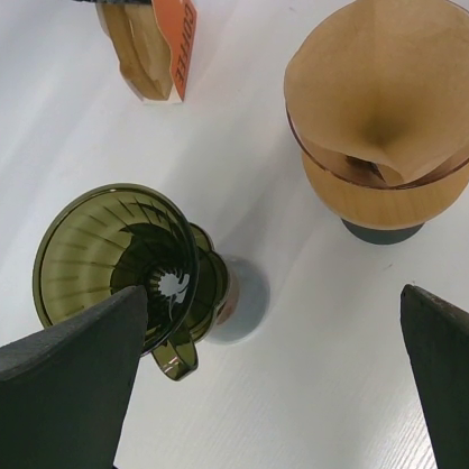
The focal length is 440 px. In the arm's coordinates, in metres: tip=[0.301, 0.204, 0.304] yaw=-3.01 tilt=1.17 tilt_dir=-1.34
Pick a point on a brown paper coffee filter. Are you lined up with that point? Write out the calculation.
Brown paper coffee filter: pixel (396, 80)
Going straight down, the gripper lands at: (341, 339)
Gap right in the picture ≈ 0.056 m
Gap up in the picture ≈ 0.148 m
Picture right, in the arm's axes = (cos(yaw), sin(yaw)) = (cos(-3.01), sin(-3.01)) = (-0.991, -0.131)
Picture up, in the arm's axes = (-sin(yaw), cos(yaw)) = (0.131, -0.991)
Move = gap right × picture right + gap up × picture up = 0.056 × (-0.991, -0.131) + 0.148 × (0.131, -0.991) = (-0.036, -0.154) m
Goal = tip + move = (0.301, 0.204) + (-0.036, -0.154) = (0.265, 0.050) m
Distance to move = √((-0.036)² + (-0.154)²) = 0.158 m
Lined up (within 0.02 m)? 0.158 ≥ 0.02, so no
